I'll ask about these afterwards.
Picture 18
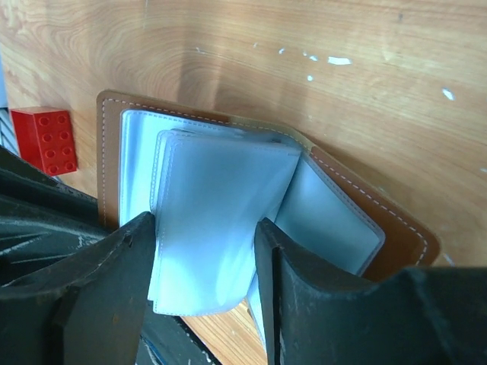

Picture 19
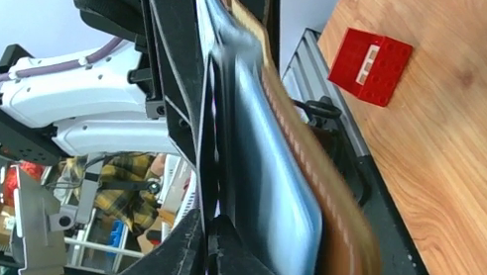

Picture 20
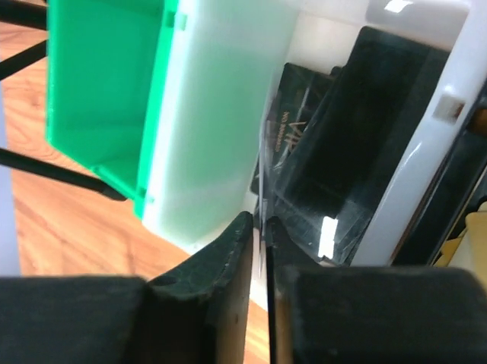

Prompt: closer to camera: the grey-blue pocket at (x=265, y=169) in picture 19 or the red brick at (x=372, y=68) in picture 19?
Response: the grey-blue pocket

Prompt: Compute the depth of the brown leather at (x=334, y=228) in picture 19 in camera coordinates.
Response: around 8.7 cm

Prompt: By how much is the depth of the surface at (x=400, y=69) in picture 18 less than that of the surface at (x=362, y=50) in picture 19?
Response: 34.4 cm

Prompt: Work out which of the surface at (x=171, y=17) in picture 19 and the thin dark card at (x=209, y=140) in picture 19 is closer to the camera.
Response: the thin dark card at (x=209, y=140) in picture 19

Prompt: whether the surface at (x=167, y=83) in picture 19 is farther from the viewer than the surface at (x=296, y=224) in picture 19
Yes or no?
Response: yes

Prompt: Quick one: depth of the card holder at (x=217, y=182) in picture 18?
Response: around 13.2 cm

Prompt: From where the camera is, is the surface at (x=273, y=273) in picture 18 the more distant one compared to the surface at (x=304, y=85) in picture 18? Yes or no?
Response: no

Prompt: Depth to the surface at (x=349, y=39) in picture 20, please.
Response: around 16.7 cm

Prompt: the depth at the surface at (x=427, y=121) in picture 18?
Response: around 11.0 cm

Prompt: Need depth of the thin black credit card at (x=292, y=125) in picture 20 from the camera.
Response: around 19.0 cm

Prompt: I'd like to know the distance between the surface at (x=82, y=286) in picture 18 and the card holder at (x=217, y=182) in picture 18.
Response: around 7.3 cm

